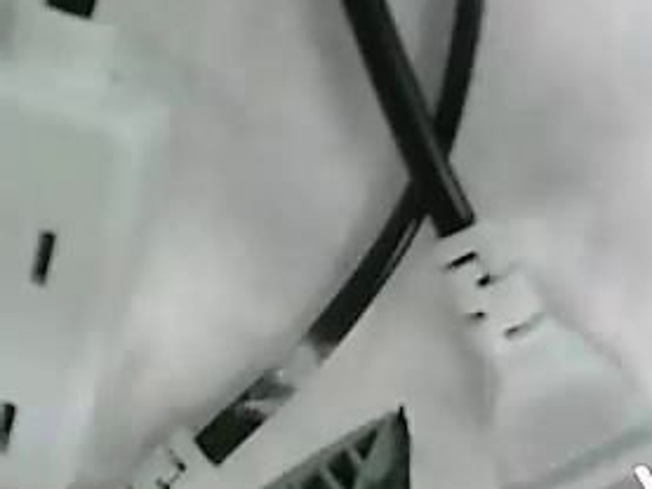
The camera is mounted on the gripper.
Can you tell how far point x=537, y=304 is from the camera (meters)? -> 0.14 m
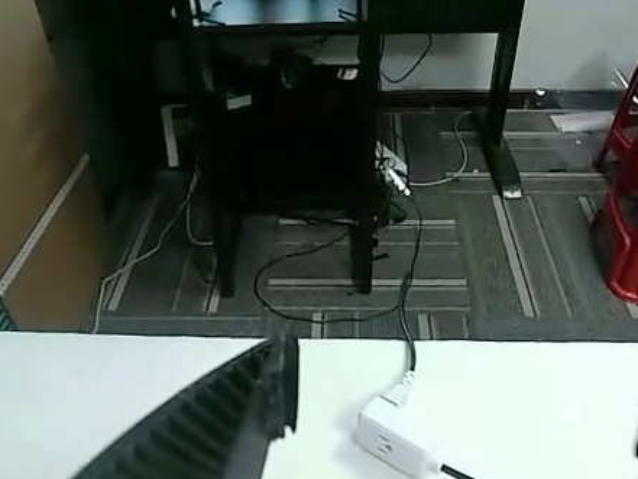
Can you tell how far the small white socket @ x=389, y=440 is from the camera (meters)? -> 0.38 m
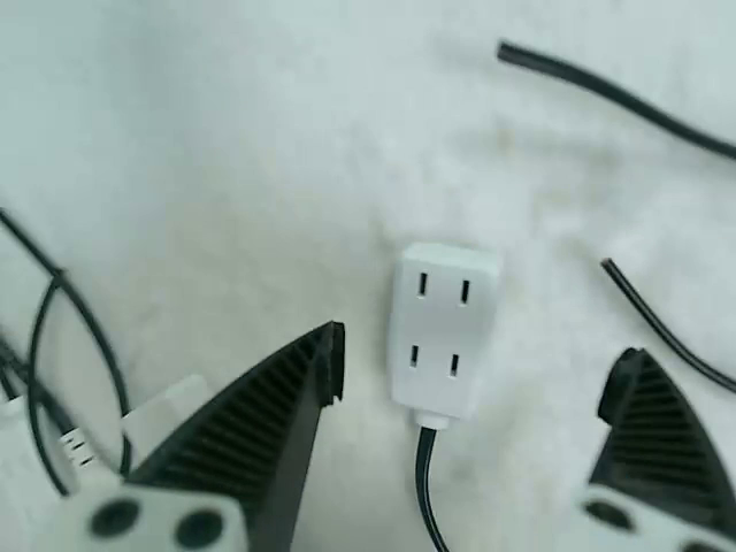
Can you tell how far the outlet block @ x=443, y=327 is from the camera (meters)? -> 0.17 m
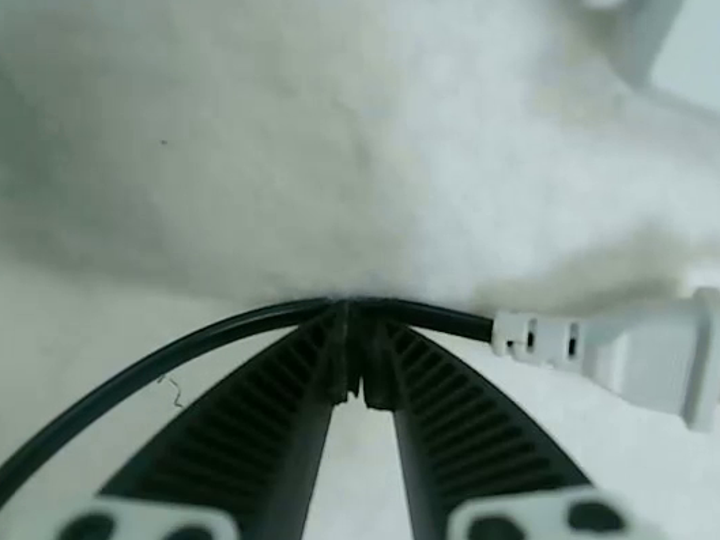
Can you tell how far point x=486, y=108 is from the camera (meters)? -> 0.12 m
